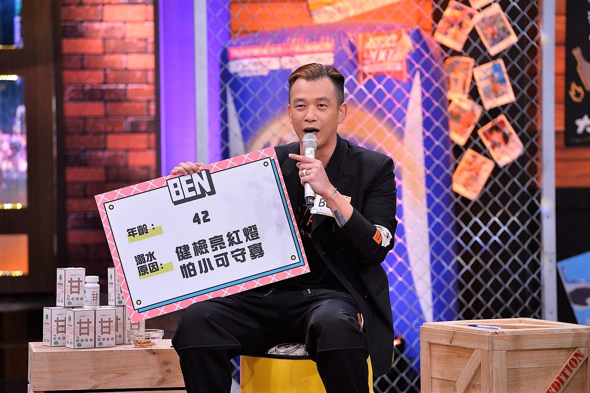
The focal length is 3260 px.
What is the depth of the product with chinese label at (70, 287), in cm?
1037.3
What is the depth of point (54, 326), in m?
10.282
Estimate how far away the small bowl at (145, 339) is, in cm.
1022.6
